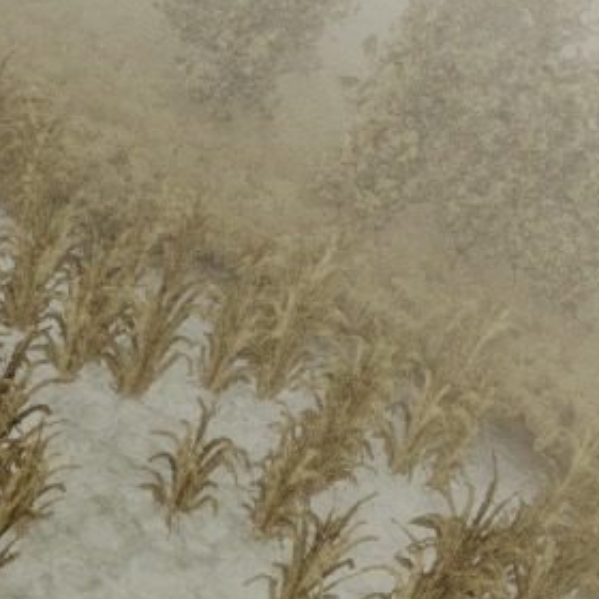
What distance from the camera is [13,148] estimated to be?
913cm

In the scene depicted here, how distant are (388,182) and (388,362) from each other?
4.45 m

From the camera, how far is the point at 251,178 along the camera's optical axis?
12.4 metres

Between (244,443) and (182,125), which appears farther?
(182,125)

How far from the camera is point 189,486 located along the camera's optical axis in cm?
655

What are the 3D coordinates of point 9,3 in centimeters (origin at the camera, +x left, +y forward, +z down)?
(610, 1499, -639)

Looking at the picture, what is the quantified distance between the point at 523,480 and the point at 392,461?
2.00 m

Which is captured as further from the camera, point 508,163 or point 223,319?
point 508,163

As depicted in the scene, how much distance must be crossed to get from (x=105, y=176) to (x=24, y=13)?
7291mm

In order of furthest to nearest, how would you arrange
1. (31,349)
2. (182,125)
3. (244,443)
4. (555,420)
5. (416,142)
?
(182,125)
(416,142)
(555,420)
(244,443)
(31,349)

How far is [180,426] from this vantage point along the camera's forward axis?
25.8 feet

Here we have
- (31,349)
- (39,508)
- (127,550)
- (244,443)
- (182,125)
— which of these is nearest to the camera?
(39,508)

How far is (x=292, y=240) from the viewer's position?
315 inches

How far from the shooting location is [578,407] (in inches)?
380

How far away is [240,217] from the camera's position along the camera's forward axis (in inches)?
433

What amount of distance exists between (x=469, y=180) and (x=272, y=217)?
3.83m

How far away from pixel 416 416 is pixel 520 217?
4983 mm

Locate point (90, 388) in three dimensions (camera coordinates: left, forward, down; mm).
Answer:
(2054, 7871, 812)

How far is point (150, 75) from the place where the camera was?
15.0 meters

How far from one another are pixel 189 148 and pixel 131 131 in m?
1.15

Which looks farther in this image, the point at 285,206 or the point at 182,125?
the point at 182,125

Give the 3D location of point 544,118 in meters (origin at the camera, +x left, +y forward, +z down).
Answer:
(-4.45, 11.59, -3.26)

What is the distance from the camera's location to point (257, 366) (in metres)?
7.89
